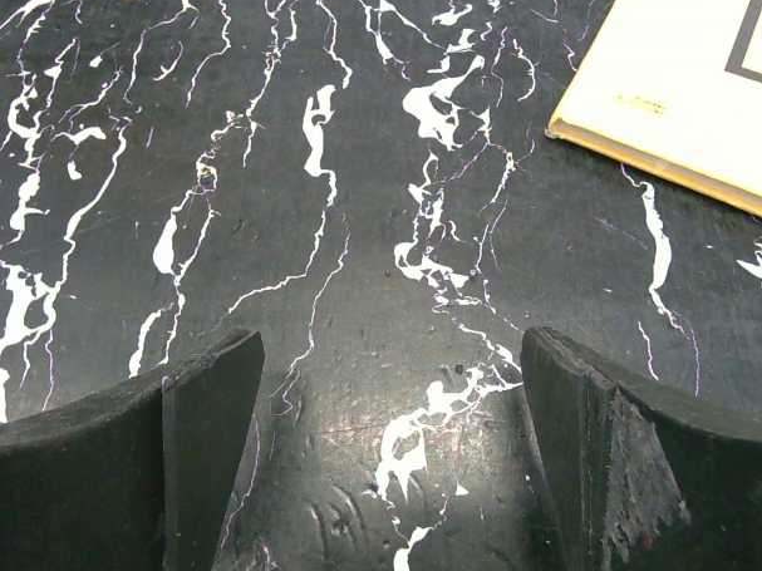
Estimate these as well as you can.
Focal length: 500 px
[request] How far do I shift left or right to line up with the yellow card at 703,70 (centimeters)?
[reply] 14.0 cm to the right.
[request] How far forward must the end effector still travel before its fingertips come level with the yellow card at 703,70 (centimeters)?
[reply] 11.8 cm.
